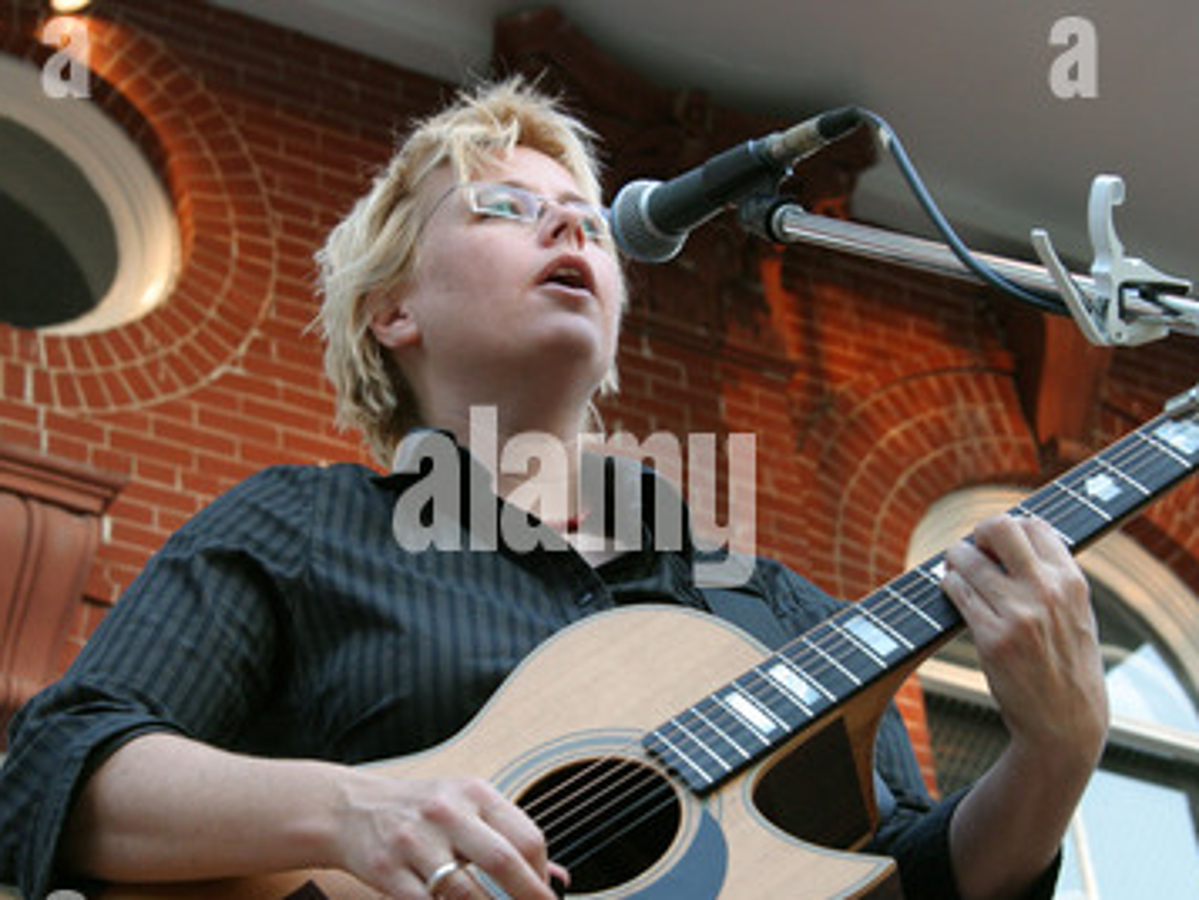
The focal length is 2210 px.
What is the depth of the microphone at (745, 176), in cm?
277.3
